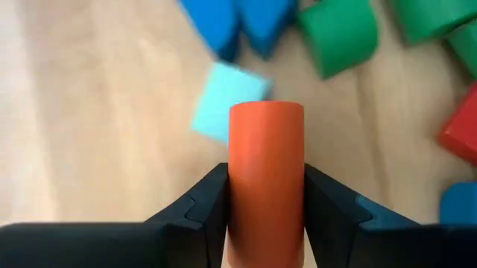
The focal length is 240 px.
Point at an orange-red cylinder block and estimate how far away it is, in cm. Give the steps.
Pixel: (265, 179)
Edge pixels: (229, 184), (303, 184)
Apparent size = 303 - 229 = 74 px
Real size ≈ 2.6 cm
Distance = focal length · real size / apparent size = 240 · 2.6 / 74 = 8.4 cm
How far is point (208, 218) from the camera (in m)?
0.063
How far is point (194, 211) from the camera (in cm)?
6.4
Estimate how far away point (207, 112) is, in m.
0.121
